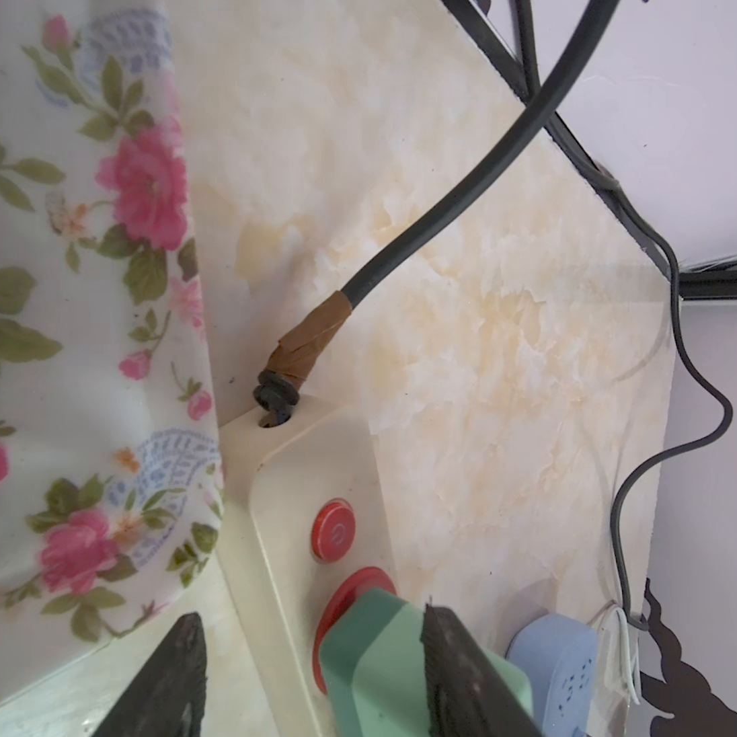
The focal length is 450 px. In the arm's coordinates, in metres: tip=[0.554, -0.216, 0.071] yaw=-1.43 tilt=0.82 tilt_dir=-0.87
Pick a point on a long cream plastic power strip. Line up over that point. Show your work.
Long cream plastic power strip: at (301, 463)
Where the gripper would land: (193, 565)
Gap right in the picture ≈ 0.017 m
Gap up in the picture ≈ 0.031 m
Picture right, in the arm's axes = (cos(yaw), sin(yaw)) = (cos(-1.43), sin(-1.43)) = (0.140, -0.990)
Picture up, in the arm's axes = (-sin(yaw), cos(yaw)) = (0.990, 0.140)
Move = gap right × picture right + gap up × picture up = 0.017 × (0.140, -0.990) + 0.031 × (0.990, 0.140) = (0.033, -0.012) m
Target = tip + move = (0.554, -0.216) + (0.033, -0.012) = (0.587, -0.228) m
Distance to move = √(0.033² + (-0.012)²) = 0.035 m
Already lined up (within 0.02 m)? 0.035 ≥ 0.02, so no
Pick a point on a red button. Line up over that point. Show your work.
Red button: at (333, 525)
Where the gripper would land: (193, 565)
Gap right in the picture ≈ 0.026 m
Gap up in the picture ≈ 0.013 m
Picture right, in the arm's axes = (cos(yaw), sin(yaw)) = (cos(-1.43), sin(-1.43)) = (0.140, -0.990)
Picture up, in the arm's axes = (-sin(yaw), cos(yaw)) = (0.990, 0.140)
Move = gap right × picture right + gap up × picture up = 0.026 × (0.140, -0.990) + 0.013 × (0.990, 0.140) = (0.017, -0.024) m
Target = tip + move = (0.554, -0.216) + (0.017, -0.024) = (0.571, -0.240) m
Distance to move = √(0.017² + (-0.024)²) = 0.029 m
Already lined up (within 0.02 m)? 0.029 ≥ 0.02, so no
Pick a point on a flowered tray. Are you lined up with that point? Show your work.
Flowered tray: at (19, 525)
Where the gripper would land: (193, 565)
Gap right in the picture ≈ -0.043 m
Gap up in the picture ≈ 0.023 m
Picture right, in the arm's axes = (cos(yaw), sin(yaw)) = (cos(-1.43), sin(-1.43)) = (0.140, -0.990)
Picture up, in the arm's axes = (-sin(yaw), cos(yaw)) = (0.990, 0.140)
Move = gap right × picture right + gap up × picture up = -0.043 × (0.140, -0.990) + 0.023 × (0.990, 0.140) = (0.017, 0.046) m
Target = tip + move = (0.554, -0.216) + (0.017, 0.046) = (0.571, -0.170) m
Distance to move = √(0.017² + 0.046²) = 0.049 m
Lined up (within 0.02 m)? 0.049 ≥ 0.02, so no
